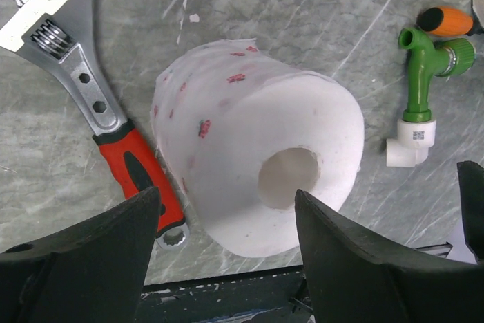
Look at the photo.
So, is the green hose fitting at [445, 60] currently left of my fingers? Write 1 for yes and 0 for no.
0
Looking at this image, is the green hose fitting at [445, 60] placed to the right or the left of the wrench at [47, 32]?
right
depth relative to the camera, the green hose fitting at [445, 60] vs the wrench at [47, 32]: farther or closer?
farther
